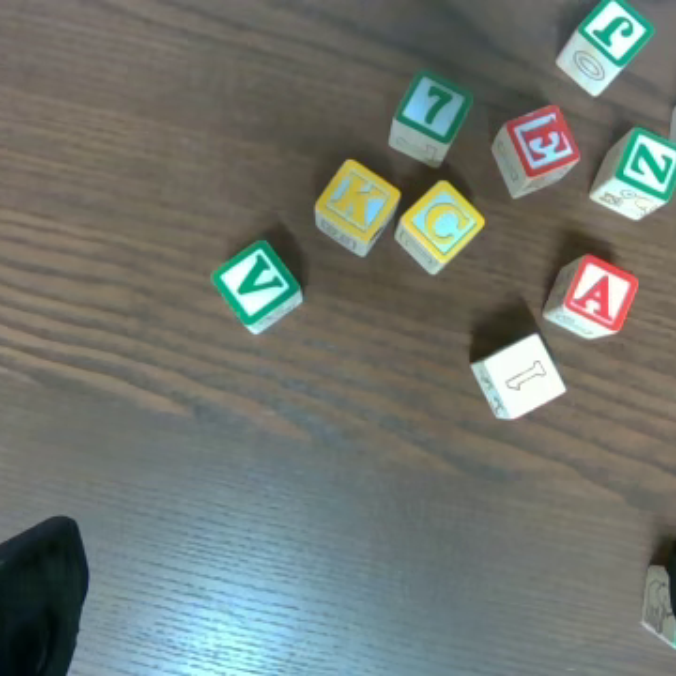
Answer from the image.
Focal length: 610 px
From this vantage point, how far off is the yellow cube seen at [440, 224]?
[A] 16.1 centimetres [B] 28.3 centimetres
[B] 28.3 centimetres
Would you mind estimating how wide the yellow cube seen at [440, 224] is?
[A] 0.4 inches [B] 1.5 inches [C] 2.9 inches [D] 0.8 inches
[B] 1.5 inches
